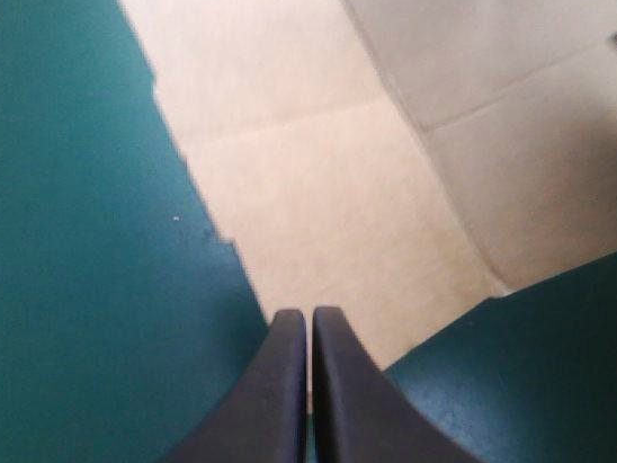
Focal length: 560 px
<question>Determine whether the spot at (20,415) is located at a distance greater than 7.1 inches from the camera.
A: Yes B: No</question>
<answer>A</answer>
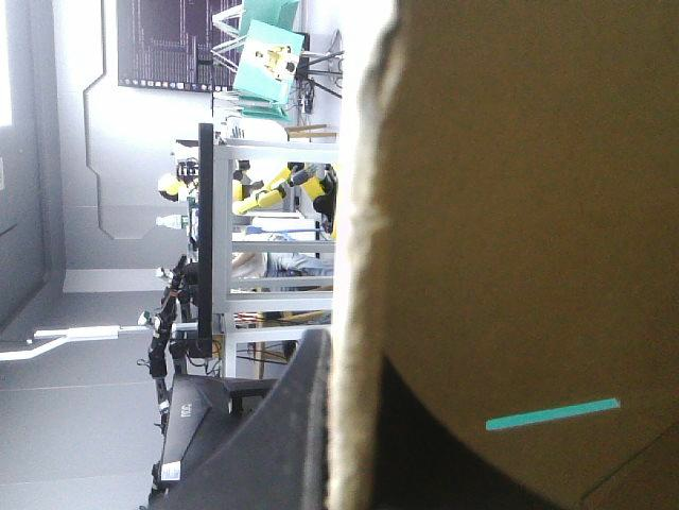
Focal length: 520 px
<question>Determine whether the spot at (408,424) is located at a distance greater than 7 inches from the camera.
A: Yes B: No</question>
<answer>B</answer>
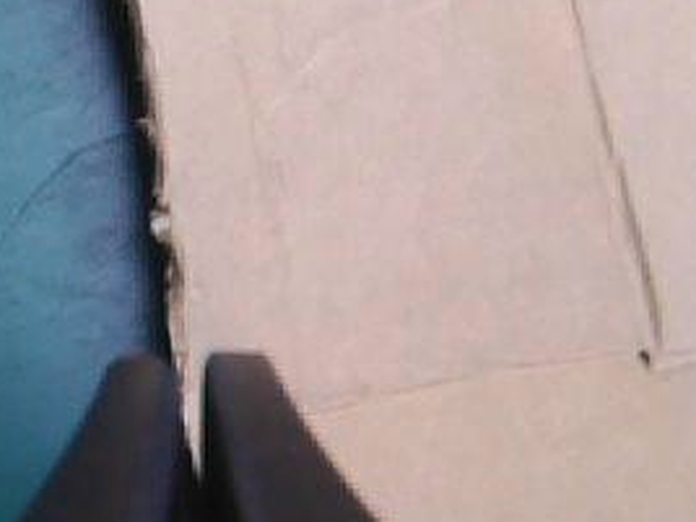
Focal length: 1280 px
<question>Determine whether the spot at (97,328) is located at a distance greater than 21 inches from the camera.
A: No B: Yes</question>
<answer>A</answer>
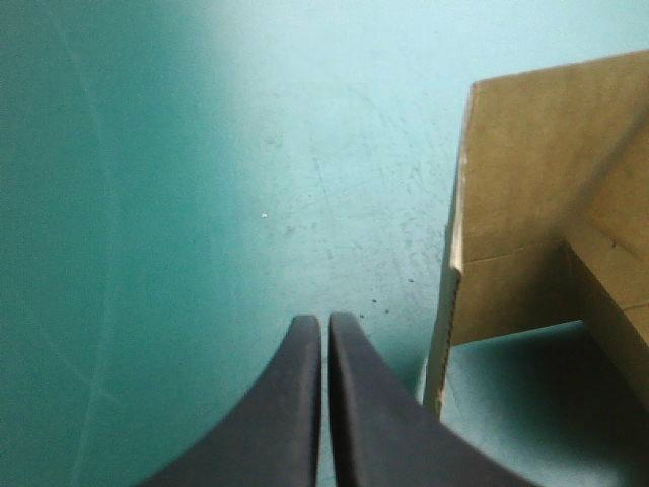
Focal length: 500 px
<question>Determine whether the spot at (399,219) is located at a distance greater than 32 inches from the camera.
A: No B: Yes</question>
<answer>A</answer>
